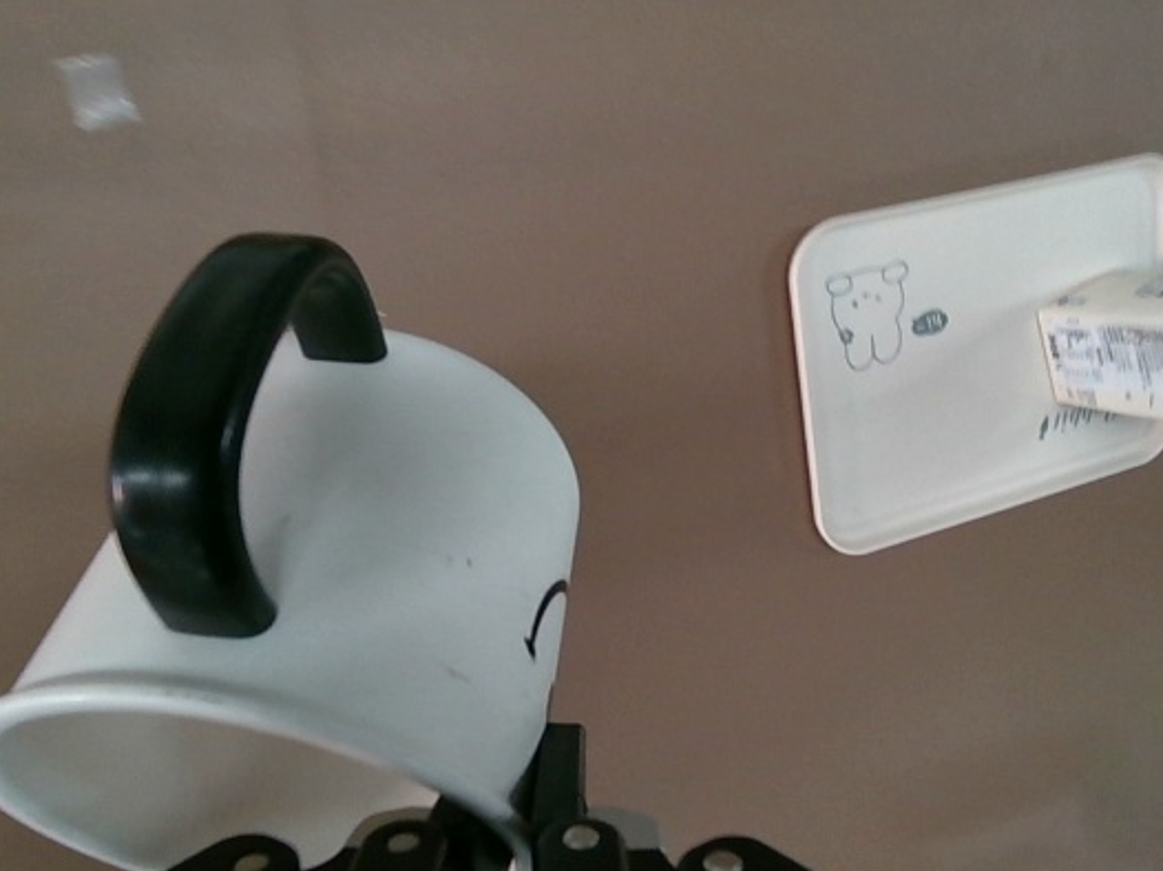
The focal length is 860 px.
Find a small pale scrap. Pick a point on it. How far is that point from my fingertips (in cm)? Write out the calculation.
Where the fingertips would meet: at (525, 773), depth ≈ 16.4 cm
Small pale scrap: at (98, 96), depth ≈ 39.5 cm
Ahead = object depth − fingertip depth = 39.5 − 16.4 = 23.1 cm
Right of the fingertips ≈ -21.4 cm
Down from the fingertips ≈ -22.7 cm
Distance = √(ahead² + right² + down²) = √(23.1² + (-21.4)² + (-22.7)²) = 38.8 cm
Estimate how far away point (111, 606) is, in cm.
13.5
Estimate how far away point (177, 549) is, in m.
0.111
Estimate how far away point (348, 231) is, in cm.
44.0
